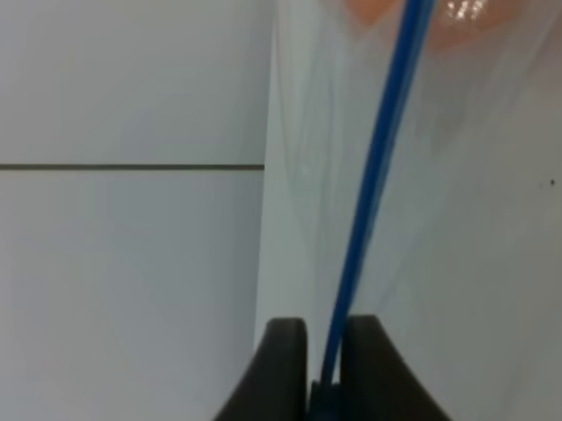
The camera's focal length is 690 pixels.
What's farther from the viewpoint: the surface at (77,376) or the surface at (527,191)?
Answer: the surface at (77,376)
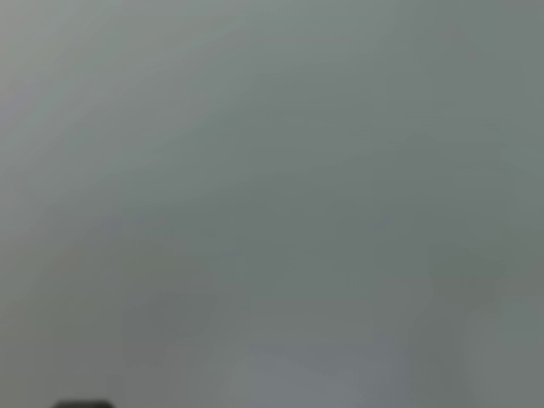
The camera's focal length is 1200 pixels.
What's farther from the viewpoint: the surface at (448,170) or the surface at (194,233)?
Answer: the surface at (194,233)
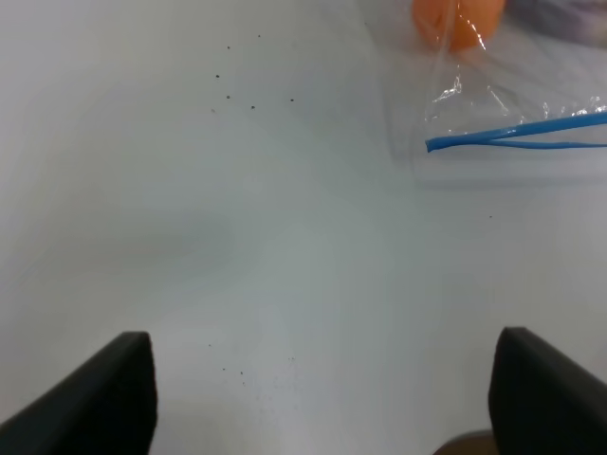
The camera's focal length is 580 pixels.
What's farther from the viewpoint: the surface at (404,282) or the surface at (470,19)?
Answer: the surface at (470,19)
